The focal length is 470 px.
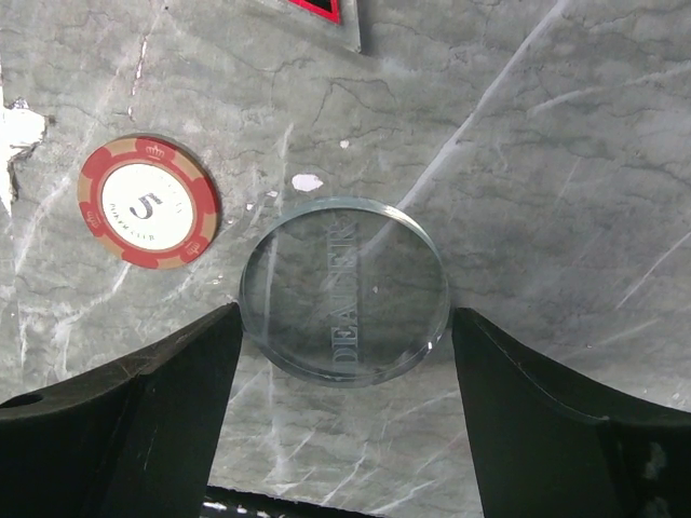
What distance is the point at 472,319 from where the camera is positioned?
0.12 meters

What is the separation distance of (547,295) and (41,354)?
172mm

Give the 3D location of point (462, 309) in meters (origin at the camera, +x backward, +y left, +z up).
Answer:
(-0.143, -0.036, -0.015)

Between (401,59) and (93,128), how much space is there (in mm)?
85

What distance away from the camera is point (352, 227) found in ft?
0.46

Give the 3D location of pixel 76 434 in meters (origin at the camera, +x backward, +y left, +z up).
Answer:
(-0.067, 0.038, -0.025)

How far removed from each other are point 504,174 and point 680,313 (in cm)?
7.8

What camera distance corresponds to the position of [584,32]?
4.46 inches

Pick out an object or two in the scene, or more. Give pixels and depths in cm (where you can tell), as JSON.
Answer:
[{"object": "clear round disc", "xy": [344, 292]}, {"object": "red chip", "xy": [147, 216], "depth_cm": 13.8}]

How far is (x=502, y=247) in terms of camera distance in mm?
140

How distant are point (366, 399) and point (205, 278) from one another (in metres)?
0.07

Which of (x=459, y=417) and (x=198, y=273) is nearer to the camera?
(x=198, y=273)

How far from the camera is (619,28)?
11.2 centimetres

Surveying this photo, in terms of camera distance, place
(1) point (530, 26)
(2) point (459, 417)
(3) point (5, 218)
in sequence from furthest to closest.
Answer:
(2) point (459, 417)
(3) point (5, 218)
(1) point (530, 26)

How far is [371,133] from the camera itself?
12.7 cm

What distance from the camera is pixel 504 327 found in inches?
6.00

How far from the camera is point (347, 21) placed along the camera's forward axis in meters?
0.11

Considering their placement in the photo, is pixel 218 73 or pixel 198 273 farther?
pixel 198 273
